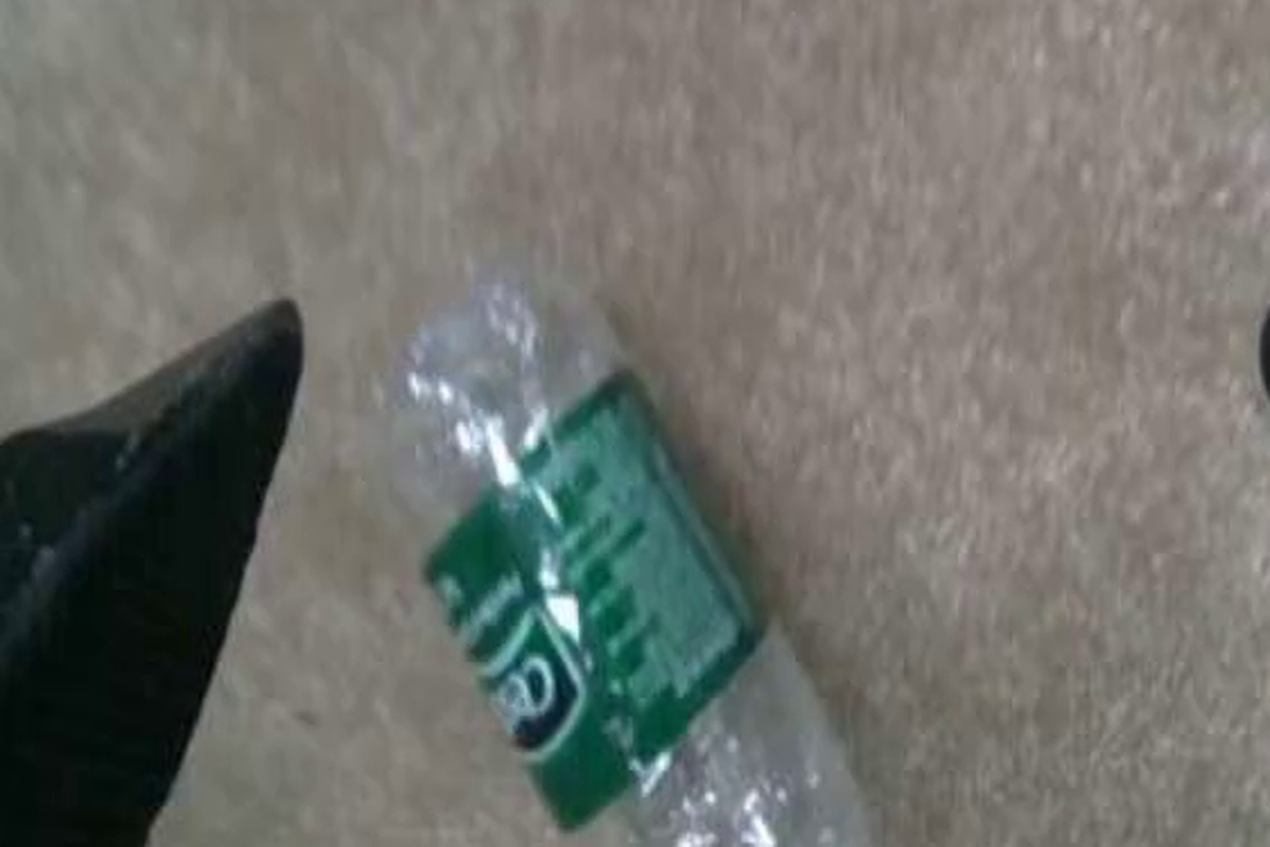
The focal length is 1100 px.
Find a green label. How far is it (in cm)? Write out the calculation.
Pixel: (599, 615)
Edge pixels: (475, 663), (714, 539)
Apparent size = √((714 - 475)² + (663 - 539)²) = 269 px
True size ≈ 7.0 cm
Depth = focal length × true size / apparent size = 1100 × 7.0 / 269 = 28.6 cm
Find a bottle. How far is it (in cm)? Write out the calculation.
Pixel: (667, 721)
Edge pixels: (523, 760), (767, 623)
Apparent size = √((767 - 523)² + (760 - 623)²) = 280 px
True size ≈ 7.3 cm
Depth = focal length × true size / apparent size = 1100 × 7.3 / 280 = 28.7 cm
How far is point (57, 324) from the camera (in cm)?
35.0
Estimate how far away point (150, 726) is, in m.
0.090
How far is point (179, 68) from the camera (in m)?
0.356
